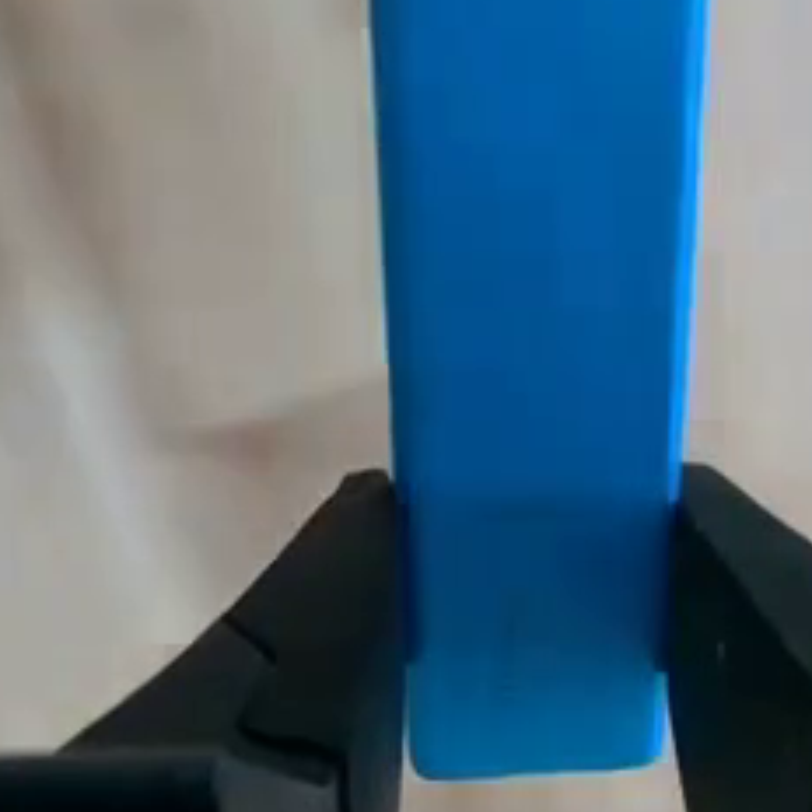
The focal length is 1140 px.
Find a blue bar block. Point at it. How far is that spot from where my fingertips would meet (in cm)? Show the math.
Where the fingertips would meet: pixel (517, 518), depth: about 10.9 cm
Blue bar block: pixel (540, 26), depth: about 7.8 cm
Forward = object depth - fingertip depth = 7.8 - 10.9 = -3.1 cm
Right of the fingertips: about -0.1 cm
Down from the fingertips: about -3.9 cm
Straight-line distance = sqrt(forward^2 + right^2 + down^2) = sqrt((-3.1)^2 + (-0.1)^2 + (-3.9)^2) = 5.0 cm
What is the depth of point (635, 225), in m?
0.08
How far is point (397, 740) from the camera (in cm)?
8.4
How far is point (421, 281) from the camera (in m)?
0.08
